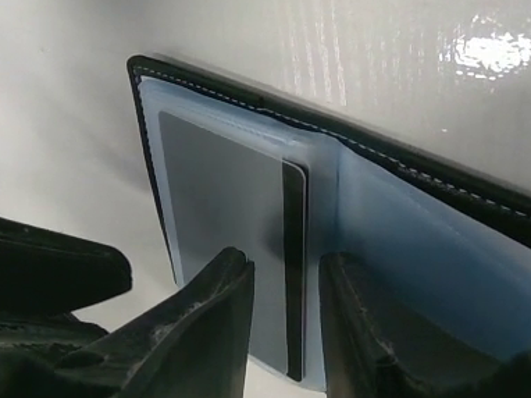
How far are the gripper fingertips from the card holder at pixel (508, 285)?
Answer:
Estimated at 5.9cm.
